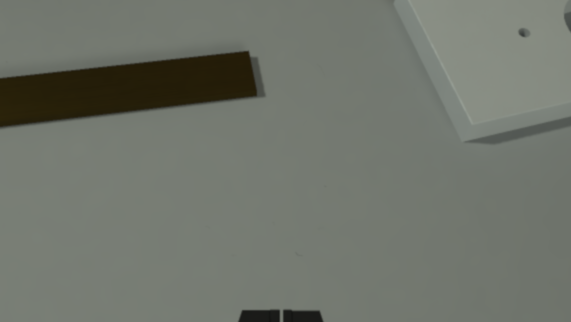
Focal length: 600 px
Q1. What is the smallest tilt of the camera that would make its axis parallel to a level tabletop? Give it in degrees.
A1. 60

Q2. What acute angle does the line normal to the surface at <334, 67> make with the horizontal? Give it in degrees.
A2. 90

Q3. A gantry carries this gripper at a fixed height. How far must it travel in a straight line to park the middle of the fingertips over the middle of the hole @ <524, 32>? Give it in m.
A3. 0.20

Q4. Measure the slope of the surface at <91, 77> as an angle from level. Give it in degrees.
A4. 0

